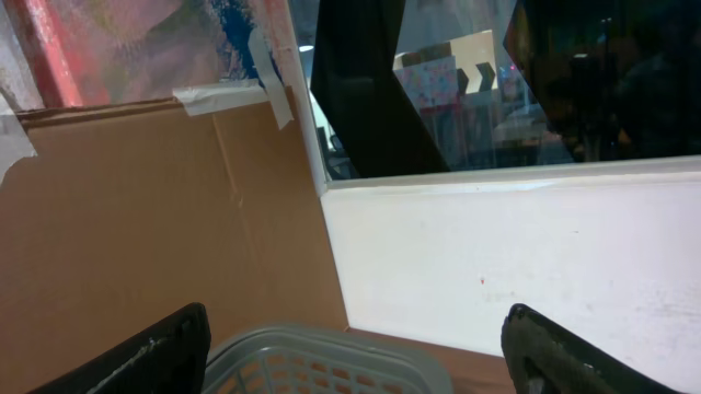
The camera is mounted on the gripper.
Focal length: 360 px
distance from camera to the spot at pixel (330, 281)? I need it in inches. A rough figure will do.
Close to 34in.
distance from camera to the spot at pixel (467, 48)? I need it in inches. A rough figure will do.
Close to 25in.
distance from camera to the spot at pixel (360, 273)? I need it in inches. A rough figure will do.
Close to 34in.
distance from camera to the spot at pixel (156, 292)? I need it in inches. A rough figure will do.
Close to 20in.
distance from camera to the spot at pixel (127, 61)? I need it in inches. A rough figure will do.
Close to 20in.
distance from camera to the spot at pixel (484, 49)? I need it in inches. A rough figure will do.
Close to 24in.
